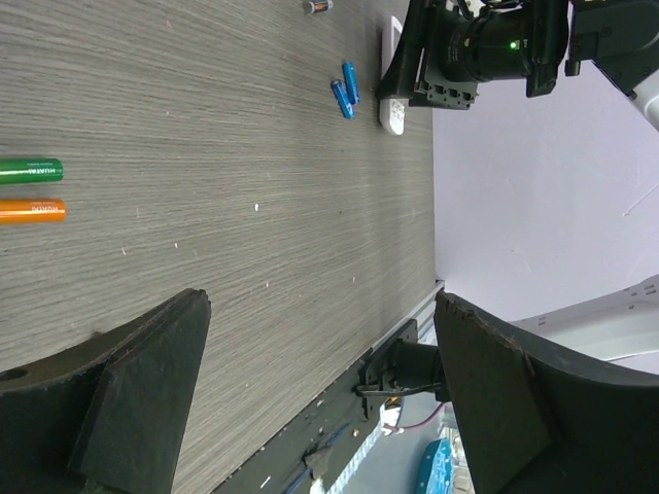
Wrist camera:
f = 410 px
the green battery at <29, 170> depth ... 0.166 m
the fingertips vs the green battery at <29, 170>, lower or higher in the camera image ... lower
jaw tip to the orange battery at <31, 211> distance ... 0.128 m
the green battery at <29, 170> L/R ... left
